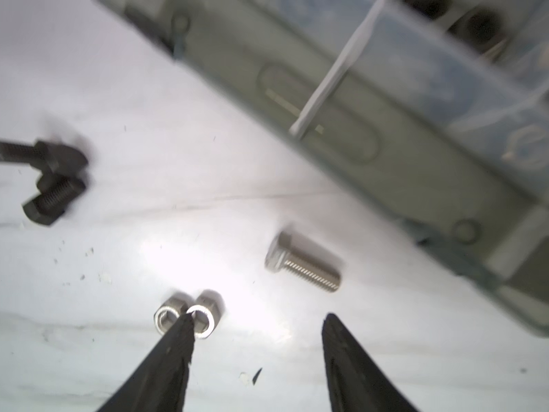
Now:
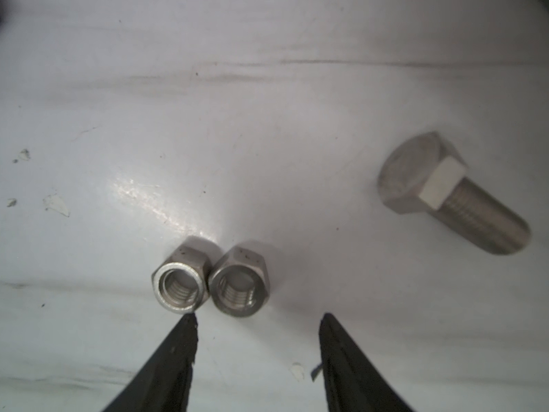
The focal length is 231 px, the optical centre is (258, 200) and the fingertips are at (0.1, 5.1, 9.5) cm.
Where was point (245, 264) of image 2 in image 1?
[201, 306]
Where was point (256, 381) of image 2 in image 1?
[219, 388]
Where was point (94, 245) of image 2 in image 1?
[124, 300]
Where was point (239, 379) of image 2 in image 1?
[209, 386]
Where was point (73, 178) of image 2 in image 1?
[114, 262]
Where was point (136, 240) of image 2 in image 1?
[146, 295]
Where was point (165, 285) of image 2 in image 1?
[161, 321]
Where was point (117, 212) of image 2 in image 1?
[136, 280]
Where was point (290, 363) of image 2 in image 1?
[239, 373]
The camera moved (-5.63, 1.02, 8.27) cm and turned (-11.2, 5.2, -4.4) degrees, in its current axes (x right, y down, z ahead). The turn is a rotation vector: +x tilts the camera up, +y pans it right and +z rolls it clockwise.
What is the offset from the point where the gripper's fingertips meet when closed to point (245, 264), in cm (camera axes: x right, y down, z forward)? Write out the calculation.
In image 1: (201, 306)
Lens distortion: small
Without the rotation = (201, 306) rotated by (11.2, -5.2, 4.4) degrees = (177, 252)
Shift in x = 177 - 245 = -68 px
Pixels from centre = 177 - 258 = -81 px
Depth = (focal length × move right - pixels from centre × move ahead) / shift = (231 × (-5.63) - (-81) × 8.27) / (-68) = (-1300.53 - (-669.87)) / (-68) = -630.66 / (-68) = 9.3 cm
Right of the camera ≈ -0.5 cm
Down from the camera ≈ 2.4 cm
Offset = (right, down, depth) - fingertips = (-0.5, 2.4, 9.3) - (0.1, 5.1, 9.5) = (-0.6, -2.7, -0.2) cm
Is that point where the fingertips would close? no
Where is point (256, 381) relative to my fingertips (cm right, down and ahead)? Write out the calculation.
In image 1: (219, 388)
Lens distortion: small
Without the rotation = (219, 388) rotated by (11.2, -5.2, 4.4) degrees = (192, 322)
Shift in x = 192 - 256 = -64 px
Pixels from centre = 192 - 258 = -66 px
Depth = (focal length × move right - pixels from centre × move ahead) / shift = (231 × (-5.63) - (-66) × 8.27) / (-64) = (-1300.53 - (-545.82)) / (-64) = -754.71 / (-64) = 11.8 cm
Right of the camera ≈ -0.1 cm
Down from the camera ≈ 8.6 cm
Offset = (right, down, depth) - fingertips = (-0.1, 8.6, 11.8) - (0.1, 5.1, 9.5) = (-0.2, 3.5, 2.3) cm
Is that point where the fingertips would close? no
